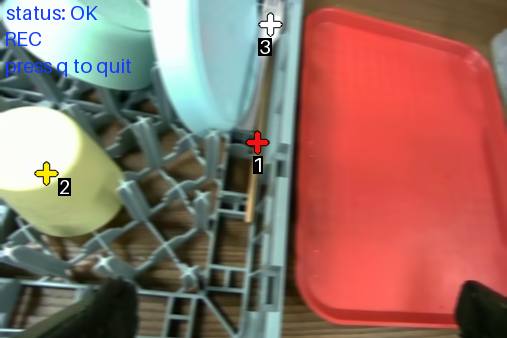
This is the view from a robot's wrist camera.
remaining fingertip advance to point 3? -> Around 319 millimetres
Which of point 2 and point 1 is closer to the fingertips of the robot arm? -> Point 2
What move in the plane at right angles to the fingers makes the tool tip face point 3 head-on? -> 30 millimetres to the left, 71 millimetres up
